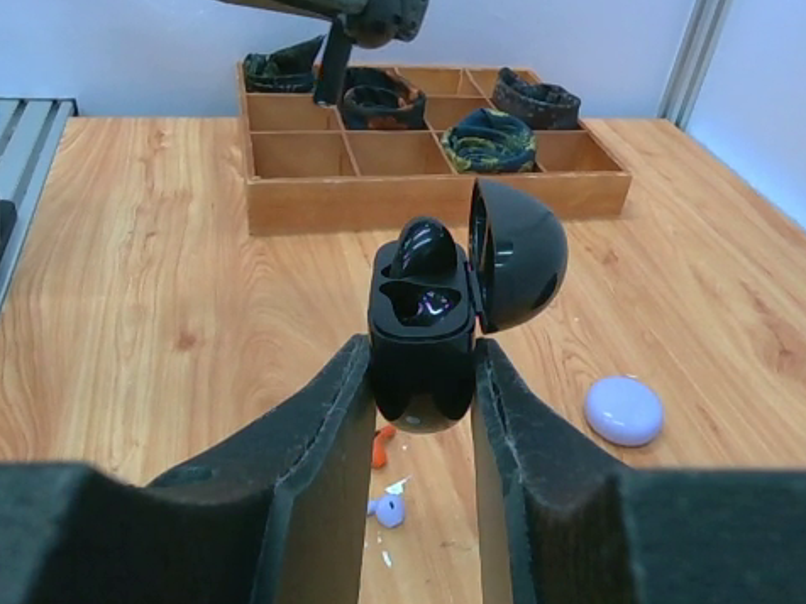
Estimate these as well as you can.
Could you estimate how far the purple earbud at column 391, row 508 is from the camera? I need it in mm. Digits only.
345

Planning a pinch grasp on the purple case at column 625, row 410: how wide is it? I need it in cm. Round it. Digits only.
5

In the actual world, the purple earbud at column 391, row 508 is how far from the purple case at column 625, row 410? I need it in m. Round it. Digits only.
0.16

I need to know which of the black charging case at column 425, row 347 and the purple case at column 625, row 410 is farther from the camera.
purple case

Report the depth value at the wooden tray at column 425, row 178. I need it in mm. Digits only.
554

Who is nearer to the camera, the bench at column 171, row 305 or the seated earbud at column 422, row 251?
seated earbud

